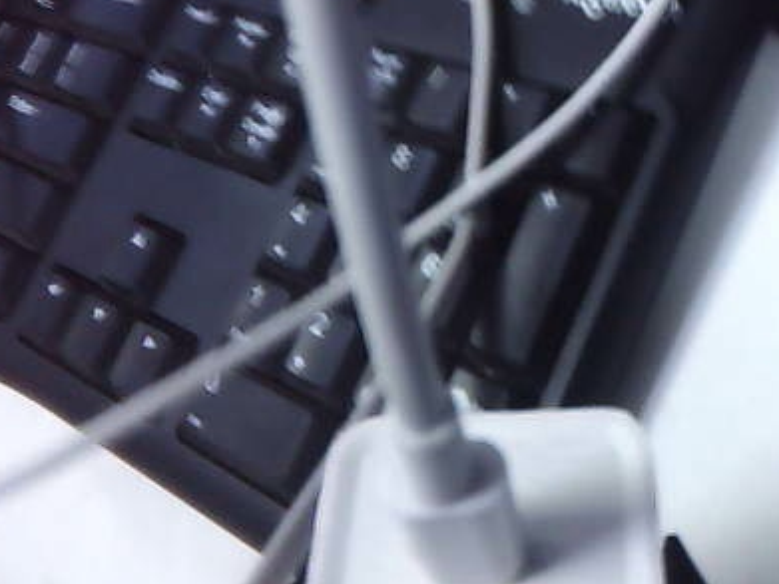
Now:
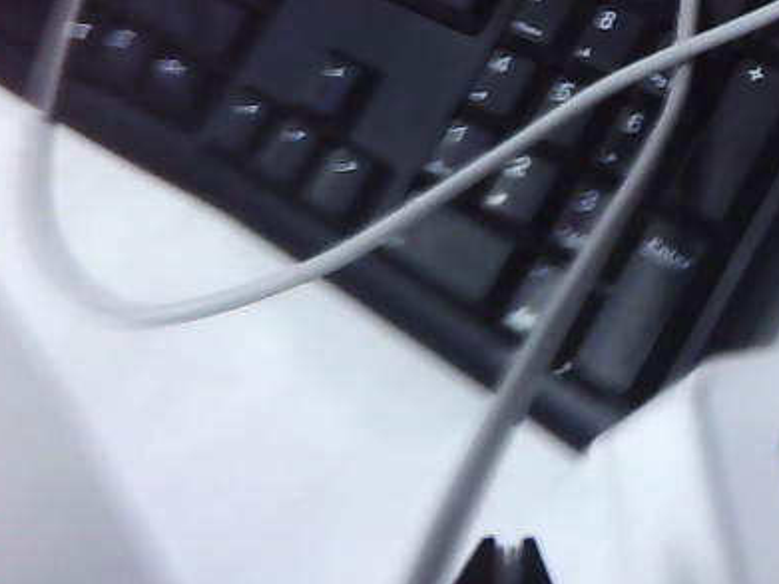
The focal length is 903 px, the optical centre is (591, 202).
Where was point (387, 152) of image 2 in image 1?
[191, 323]
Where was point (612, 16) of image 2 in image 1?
[406, 151]
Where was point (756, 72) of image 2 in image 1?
[549, 198]
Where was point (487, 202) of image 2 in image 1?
[286, 369]
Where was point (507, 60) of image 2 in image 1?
[301, 209]
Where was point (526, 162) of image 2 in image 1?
[323, 320]
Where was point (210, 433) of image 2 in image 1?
out of view
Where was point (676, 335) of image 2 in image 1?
hidden
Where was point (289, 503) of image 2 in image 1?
out of view
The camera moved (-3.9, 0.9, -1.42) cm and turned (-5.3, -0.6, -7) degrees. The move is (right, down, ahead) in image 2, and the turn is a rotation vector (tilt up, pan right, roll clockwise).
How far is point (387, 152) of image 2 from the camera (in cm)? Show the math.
Same point in image 1: (191, 323)
Lens distortion: small
With the camera's turn undone = (191, 323) rotated by (5.3, 0.6, 7) degrees = (198, 190)
Shift in x = 198 - 387 = -189 px
Pixels from centre = 198 - 591 = -393 px
Depth = (focal length * move right - pixels from centre * move ahead) / shift = (903 * (-3.9) - (-393) * (-1.42)) / (-189) = (-3521.7 - 558.06) / (-189) = -4079.76 / (-189) = 21.6 cm
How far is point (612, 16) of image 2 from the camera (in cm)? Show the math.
Same point in image 1: (406, 151)
Lens distortion: small
With the camera's turn undone = (406, 151) rotated by (5.3, 0.6, 7) degrees = (427, 45)
Shift in x = 427 - 612 = -185 px
Pixels from centre = 427 - 591 = -164 px
Depth = (focal length * move right - pixels from centre * move ahead) / shift = (903 * (-3.9) - (-164) * (-1.42)) / (-185) = (-3521.7 - 232.88) / (-185) = -3754.58 / (-185) = 20.3 cm
